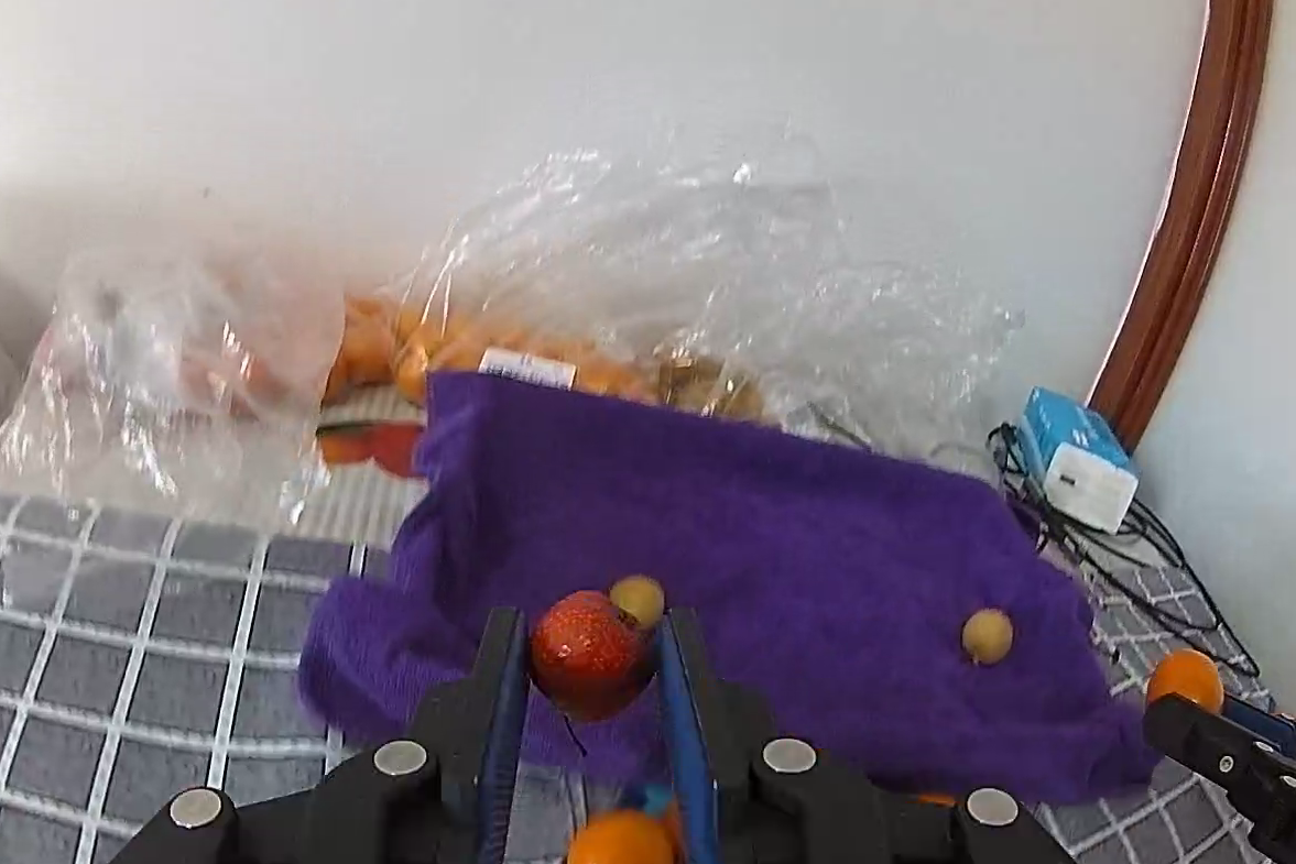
* **the grey checked cloth near <35, 667> / the purple towel near <830, 573> distance:** 36.9 cm
* **the small red fruit near <591, 663> aperture needed:** 1.8 cm
* **measured depth of the purple towel:** 33.4 cm
